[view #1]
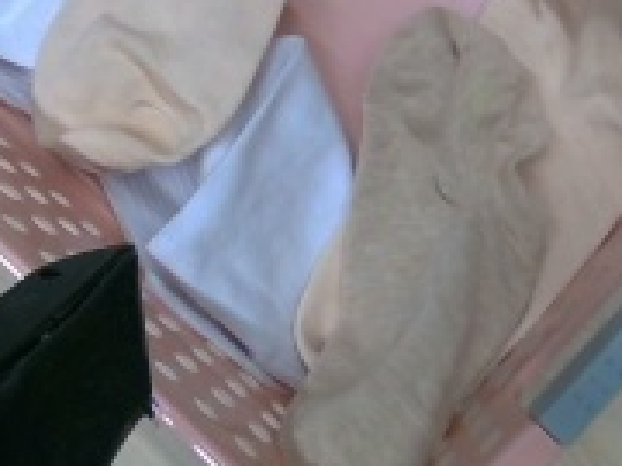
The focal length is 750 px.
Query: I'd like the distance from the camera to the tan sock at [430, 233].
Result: 261 mm
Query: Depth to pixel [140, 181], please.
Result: 284 mm
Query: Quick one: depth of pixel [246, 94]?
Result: 263 mm
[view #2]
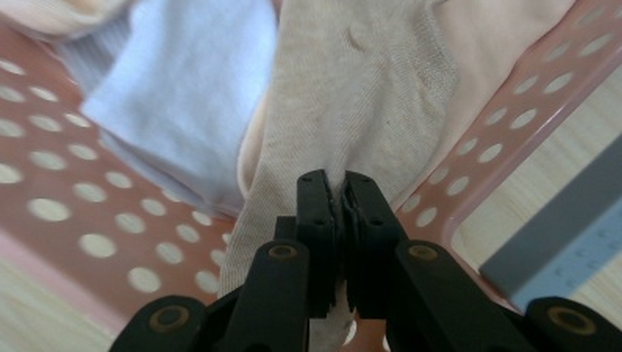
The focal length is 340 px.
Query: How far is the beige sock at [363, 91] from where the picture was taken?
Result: 113 mm
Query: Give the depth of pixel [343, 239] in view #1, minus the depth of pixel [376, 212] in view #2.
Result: 188 mm
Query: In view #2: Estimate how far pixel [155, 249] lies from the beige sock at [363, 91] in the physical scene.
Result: 83 mm
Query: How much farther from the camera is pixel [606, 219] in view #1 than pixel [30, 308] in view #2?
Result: 92 mm
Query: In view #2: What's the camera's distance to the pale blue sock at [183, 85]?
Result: 121 mm
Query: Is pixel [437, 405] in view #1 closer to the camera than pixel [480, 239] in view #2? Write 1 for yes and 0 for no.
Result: 0
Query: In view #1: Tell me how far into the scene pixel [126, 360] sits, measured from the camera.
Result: 90 mm
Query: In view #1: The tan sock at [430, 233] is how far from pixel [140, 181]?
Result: 108 mm
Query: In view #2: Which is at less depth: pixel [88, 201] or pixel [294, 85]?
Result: pixel [88, 201]
